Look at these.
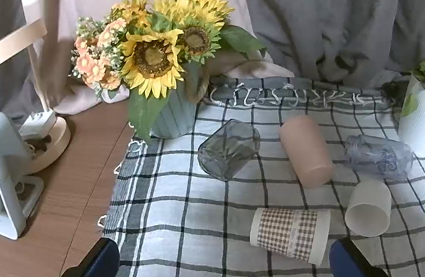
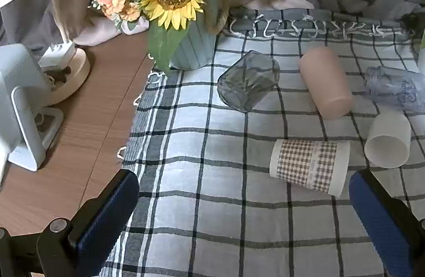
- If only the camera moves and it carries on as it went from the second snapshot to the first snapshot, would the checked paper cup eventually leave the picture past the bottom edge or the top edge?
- the bottom edge
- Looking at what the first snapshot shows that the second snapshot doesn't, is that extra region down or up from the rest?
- up
